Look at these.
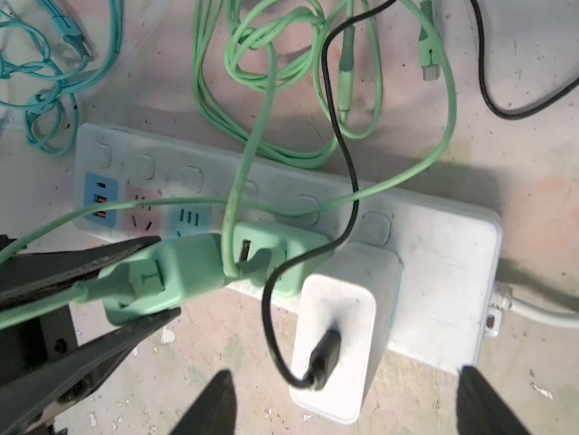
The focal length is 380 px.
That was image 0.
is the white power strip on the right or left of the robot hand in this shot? right
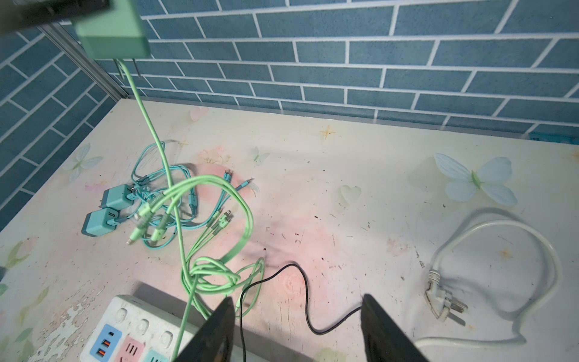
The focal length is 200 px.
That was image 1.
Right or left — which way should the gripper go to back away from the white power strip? right
